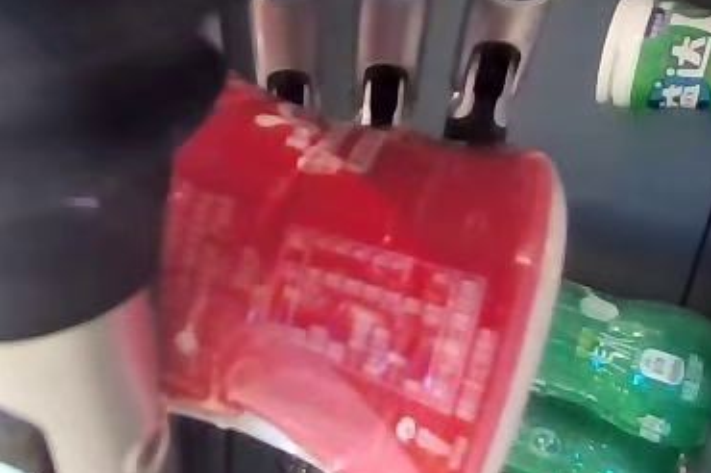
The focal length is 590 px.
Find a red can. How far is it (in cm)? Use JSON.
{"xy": [358, 291], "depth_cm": 8.6}
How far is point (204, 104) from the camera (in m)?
0.06
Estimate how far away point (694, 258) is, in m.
0.36
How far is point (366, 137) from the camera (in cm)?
9.8
